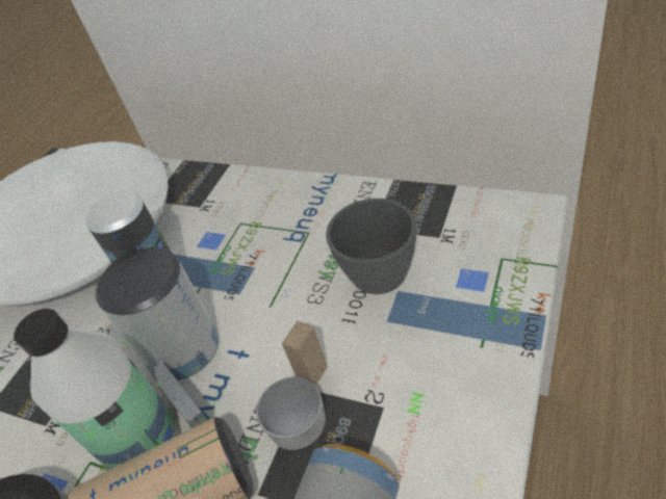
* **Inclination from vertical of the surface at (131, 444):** 0°
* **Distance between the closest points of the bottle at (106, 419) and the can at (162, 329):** 2.6 cm
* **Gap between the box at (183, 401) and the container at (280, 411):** 4.0 cm
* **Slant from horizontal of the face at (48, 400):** 60°
